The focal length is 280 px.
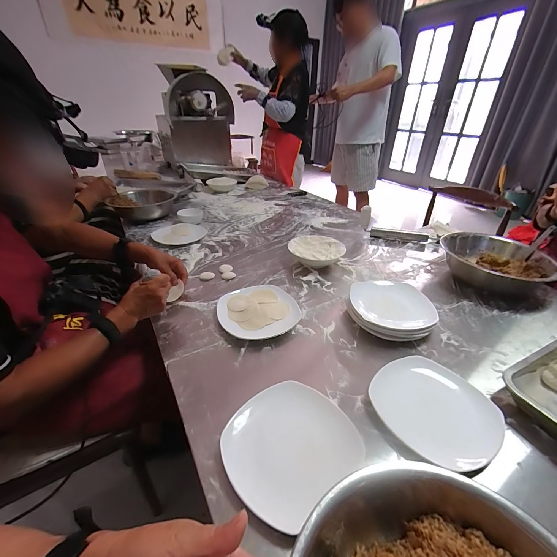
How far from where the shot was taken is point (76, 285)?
1.855ft

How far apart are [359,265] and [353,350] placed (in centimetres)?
35.8

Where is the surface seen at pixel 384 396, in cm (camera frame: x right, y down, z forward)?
(17.9, 19.9, 46.8)

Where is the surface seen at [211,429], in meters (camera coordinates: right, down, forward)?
(-0.104, 0.232, 0.428)

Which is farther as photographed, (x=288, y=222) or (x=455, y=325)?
(x=288, y=222)

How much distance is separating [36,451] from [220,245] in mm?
675

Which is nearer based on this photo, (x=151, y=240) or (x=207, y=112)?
(x=151, y=240)

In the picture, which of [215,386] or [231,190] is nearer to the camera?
[215,386]

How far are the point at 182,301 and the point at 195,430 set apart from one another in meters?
0.337

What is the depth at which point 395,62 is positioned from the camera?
56.85 inches

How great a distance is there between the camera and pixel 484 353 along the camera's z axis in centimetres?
56.0

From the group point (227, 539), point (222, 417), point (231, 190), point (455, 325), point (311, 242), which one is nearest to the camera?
point (227, 539)

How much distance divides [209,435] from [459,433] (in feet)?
1.218

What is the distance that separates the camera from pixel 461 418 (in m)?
0.427

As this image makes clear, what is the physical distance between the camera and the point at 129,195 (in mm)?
1221

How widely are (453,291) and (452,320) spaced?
0.142 m

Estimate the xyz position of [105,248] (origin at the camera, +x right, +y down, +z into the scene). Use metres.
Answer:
(-0.440, -0.076, 0.709)

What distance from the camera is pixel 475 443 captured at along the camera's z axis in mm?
400

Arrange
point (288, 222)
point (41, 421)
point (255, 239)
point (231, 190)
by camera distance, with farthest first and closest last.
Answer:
point (231, 190)
point (288, 222)
point (255, 239)
point (41, 421)

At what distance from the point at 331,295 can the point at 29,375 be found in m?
0.603

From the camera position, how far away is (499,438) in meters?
0.404

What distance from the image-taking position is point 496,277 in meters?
0.733

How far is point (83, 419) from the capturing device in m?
0.522
